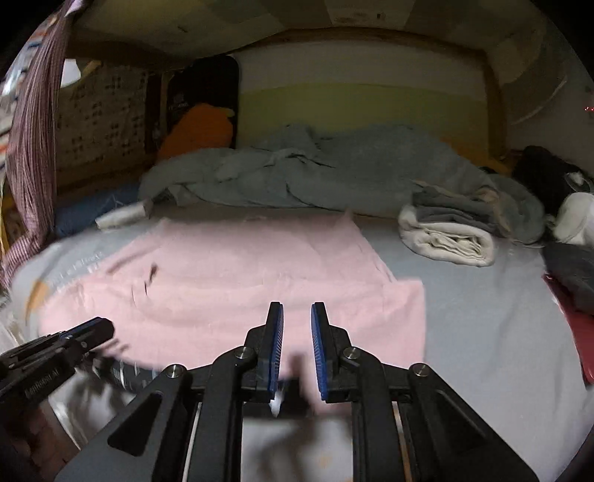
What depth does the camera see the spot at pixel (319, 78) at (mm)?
951 millimetres

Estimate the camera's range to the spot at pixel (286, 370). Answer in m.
0.151 metres

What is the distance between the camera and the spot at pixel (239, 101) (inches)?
42.6 inches

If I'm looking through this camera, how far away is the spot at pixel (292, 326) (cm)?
19.5 centimetres

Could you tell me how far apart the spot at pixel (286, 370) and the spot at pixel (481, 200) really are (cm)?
57.8 centimetres

